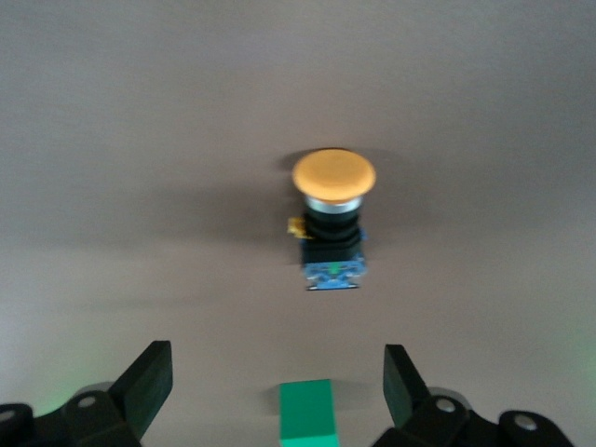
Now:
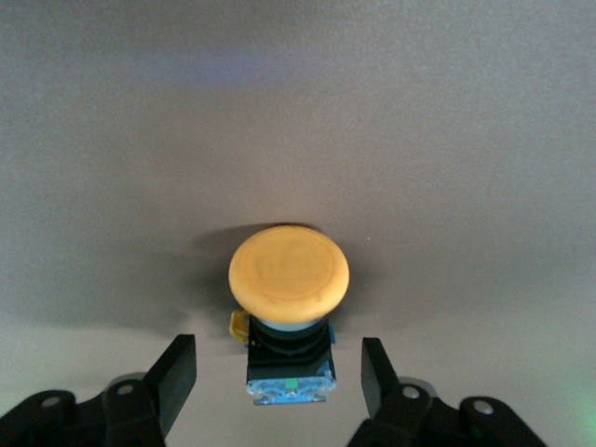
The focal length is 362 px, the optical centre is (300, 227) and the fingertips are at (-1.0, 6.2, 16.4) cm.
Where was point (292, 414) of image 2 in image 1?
[334, 304]
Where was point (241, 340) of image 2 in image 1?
[300, 236]
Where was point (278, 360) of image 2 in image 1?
[324, 245]
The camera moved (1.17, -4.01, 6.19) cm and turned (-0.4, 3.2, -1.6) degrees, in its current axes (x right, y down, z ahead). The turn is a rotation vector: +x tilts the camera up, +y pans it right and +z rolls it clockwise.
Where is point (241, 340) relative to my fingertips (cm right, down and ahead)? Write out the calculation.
Match in image 1: (300, 236)
Lens distortion: small
Corrected for the turn = (300, 236) rotated by (0.4, -3.2, 1.6) degrees = (280, 233)
Shift in y = 233 - 340 = -107 px
Pixels from centre = 233 - 227 = 6 px
Depth = (focal length * move down - pixels from centre * move ahead) / shift = (362 * (-4.01) - 6 * 6.19) / (-107) = (-1451.62 - 37.14) / (-107) = -1488.76 / (-107) = 13.9 cm
Right of the camera = (x - centre x) * depth / focal length = (241 - 300) * 13.9 / 362 = -2.3 cm
Down from the camera = (y - centre y) * depth / focal length = (340 - 227) * 13.9 / 362 = 4.3 cm
Offset = (right, down, depth) - fingertips = (-2.3, 4.3, 13.9) - (-1.0, 6.2, 16.4) = (-1.3, -1.9, -2.5) cm
Is that point where the fingertips would close? no
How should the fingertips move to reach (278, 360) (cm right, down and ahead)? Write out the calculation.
Match in image 1: (324, 245)
Lens distortion: small
Corrected for the turn = (324, 245) rotated by (0.4, -3.2, 1.6) degrees = (303, 243)
Shift in y = 243 - 360 = -117 px
Pixels from centre = 243 - 227 = 16 px
Depth = (focal length * move down - pixels from centre * move ahead) / shift = (362 * (-4.01) - 16 * 6.19) / (-117) = (-1451.62 - 99.04) / (-117) = -1550.66 / (-117) = 13.3 cm
Right of the camera = (x - centre x) * depth / focal length = (278 - 300) * 13.3 / 362 = -0.8 cm
Down from the camera = (y - centre y) * depth / focal length = (360 - 227) * 13.3 / 362 = 4.9 cm
Offset = (right, down, depth) - fingertips = (-0.8, 4.9, 13.3) - (-1.0, 6.2, 16.4) = (0.2, -1.3, -3.1) cm
Is that point where the fingertips would close? maybe
